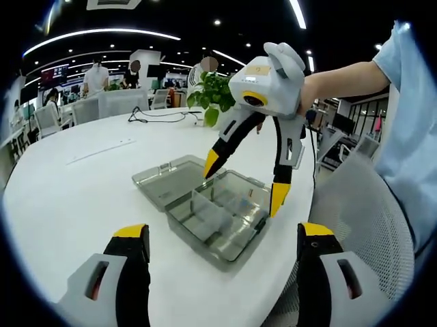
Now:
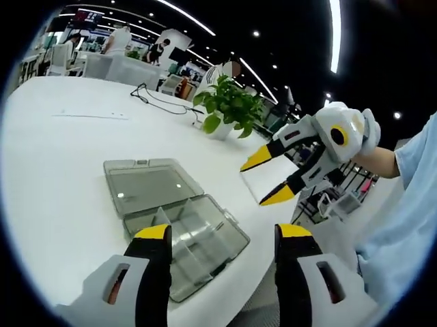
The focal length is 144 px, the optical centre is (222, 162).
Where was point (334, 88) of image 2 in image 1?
[311, 43]
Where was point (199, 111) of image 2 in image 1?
[197, 111]
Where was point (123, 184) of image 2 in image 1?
[155, 187]
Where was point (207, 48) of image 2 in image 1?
[179, 53]
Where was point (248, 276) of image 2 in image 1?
[291, 231]
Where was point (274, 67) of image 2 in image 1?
[248, 45]
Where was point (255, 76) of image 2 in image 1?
[234, 61]
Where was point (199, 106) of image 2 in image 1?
[194, 107]
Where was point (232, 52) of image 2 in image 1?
[203, 48]
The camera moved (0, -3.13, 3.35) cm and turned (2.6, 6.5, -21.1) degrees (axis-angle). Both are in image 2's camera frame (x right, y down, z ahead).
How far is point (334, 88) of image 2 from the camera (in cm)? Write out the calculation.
In image 1: (311, 43)
Lens distortion: too large to triangulate
Depth: about 268.9 cm
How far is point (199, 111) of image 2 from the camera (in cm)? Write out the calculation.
In image 1: (197, 111)
Lens distortion: small
Corrected for the turn = (197, 111) rotated by (-2.6, -6.5, 21.1) degrees = (200, 109)
Parallax in y = 109 - 111 = -2 px, too small to triangulate
Depth: about 102.9 cm
